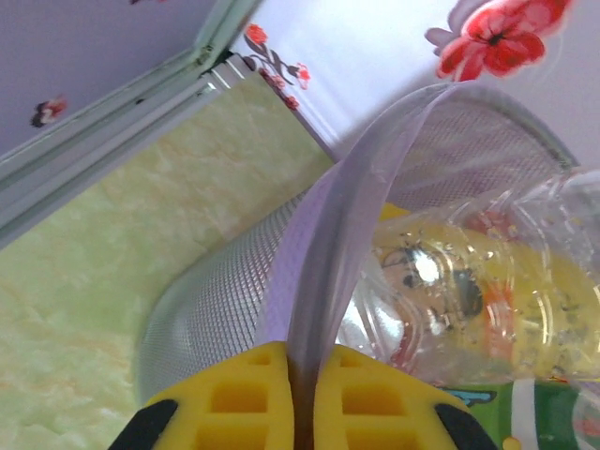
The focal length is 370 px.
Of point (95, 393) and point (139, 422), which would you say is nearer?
point (139, 422)

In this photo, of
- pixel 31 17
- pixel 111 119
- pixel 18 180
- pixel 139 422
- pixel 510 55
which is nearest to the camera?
pixel 139 422

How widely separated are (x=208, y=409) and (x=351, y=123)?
17.75 inches

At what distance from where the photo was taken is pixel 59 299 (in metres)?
0.290

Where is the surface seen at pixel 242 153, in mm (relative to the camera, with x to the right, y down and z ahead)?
(-67, -83, 430)

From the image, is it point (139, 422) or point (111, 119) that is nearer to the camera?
point (139, 422)

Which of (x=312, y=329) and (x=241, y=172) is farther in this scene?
(x=241, y=172)

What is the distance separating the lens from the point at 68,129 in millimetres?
357

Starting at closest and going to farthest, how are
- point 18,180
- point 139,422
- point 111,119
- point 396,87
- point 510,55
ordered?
point 139,422, point 18,180, point 510,55, point 111,119, point 396,87

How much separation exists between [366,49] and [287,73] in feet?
0.370

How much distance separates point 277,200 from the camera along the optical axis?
44.0 cm

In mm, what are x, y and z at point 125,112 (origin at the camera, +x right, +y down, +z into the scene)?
(-184, -118, 385)

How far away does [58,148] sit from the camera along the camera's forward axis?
0.338 meters

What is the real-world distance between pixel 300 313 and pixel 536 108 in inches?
15.28

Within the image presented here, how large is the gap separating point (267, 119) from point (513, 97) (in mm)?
273

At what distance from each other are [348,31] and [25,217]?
361 millimetres

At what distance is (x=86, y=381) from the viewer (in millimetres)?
286

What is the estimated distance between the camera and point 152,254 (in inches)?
13.40

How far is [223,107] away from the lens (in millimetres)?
432

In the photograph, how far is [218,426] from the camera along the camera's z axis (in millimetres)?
59

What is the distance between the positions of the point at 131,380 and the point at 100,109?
0.269 m

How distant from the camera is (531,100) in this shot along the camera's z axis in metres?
0.358

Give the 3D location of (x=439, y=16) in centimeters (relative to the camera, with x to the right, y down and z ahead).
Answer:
(13.3, -19.9, 34.8)
